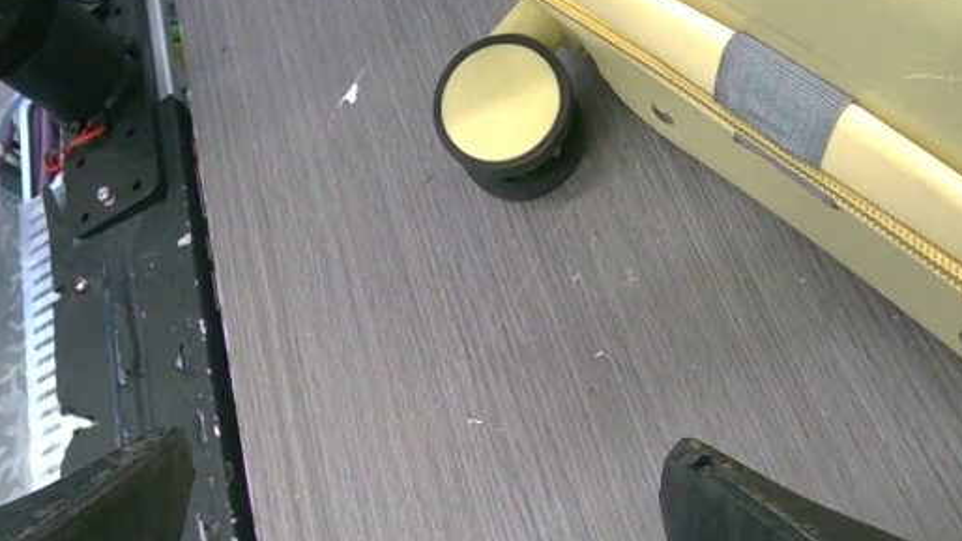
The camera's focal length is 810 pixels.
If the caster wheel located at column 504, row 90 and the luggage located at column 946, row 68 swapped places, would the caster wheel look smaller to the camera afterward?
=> no
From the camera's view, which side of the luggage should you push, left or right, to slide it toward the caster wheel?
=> right
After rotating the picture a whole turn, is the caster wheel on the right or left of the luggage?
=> left
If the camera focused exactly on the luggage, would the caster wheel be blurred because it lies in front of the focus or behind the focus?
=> behind the focus
